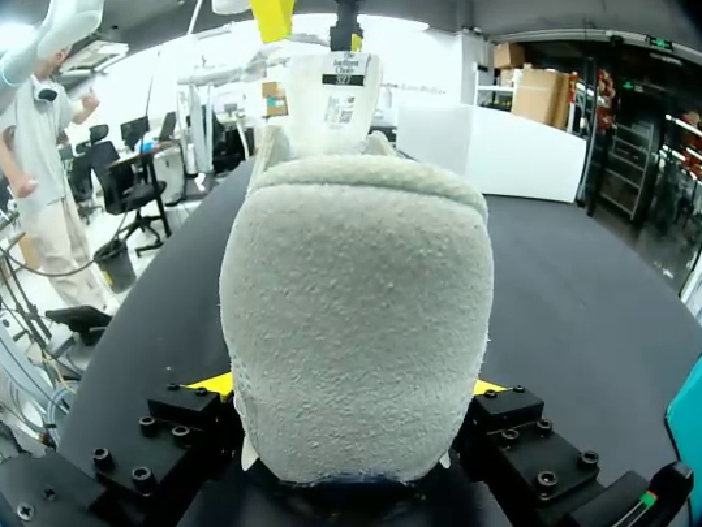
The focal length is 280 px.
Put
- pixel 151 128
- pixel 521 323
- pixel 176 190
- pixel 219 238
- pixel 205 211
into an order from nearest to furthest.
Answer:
pixel 521 323, pixel 219 238, pixel 205 211, pixel 176 190, pixel 151 128

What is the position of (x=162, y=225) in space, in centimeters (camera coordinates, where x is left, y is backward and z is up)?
(153.9, -185.9, 32.5)

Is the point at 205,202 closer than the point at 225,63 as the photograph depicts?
Yes

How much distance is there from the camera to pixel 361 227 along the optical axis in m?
0.054

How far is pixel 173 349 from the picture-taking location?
14.4 cm

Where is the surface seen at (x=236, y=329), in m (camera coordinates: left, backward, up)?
(0.027, -0.061, -0.016)

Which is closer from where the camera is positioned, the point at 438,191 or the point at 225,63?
the point at 438,191

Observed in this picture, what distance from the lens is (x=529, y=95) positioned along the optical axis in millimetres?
2364

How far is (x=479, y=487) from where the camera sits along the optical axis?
0.268ft

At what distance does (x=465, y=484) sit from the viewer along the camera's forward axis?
8.4 centimetres

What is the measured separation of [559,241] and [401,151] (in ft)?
1.565

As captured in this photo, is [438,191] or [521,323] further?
[521,323]

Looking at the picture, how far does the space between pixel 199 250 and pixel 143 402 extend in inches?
6.70

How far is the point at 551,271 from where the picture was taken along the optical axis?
0.742 feet

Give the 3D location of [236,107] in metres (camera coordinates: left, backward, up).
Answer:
(1.848, -3.702, 2.570)

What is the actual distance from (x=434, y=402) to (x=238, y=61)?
1.967 meters

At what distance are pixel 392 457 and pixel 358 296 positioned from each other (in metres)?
0.045

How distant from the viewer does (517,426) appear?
0.205ft

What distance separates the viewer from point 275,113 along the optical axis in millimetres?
3590

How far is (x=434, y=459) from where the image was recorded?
0.063m

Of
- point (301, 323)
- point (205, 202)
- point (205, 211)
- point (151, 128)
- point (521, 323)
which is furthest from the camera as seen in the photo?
point (151, 128)

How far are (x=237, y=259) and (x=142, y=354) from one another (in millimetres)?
149

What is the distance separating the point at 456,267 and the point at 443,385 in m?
0.029
